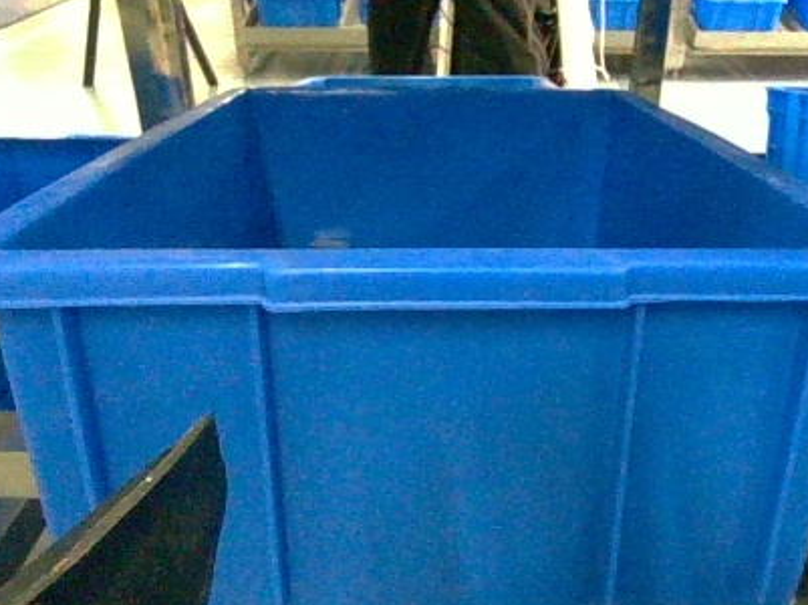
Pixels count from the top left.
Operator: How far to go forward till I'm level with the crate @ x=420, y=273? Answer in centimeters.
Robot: Around 15.9 centimeters
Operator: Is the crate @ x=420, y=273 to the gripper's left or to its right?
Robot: Left
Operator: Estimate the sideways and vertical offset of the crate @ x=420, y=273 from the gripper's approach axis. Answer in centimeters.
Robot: Left 2.6 centimeters / down 6.1 centimeters
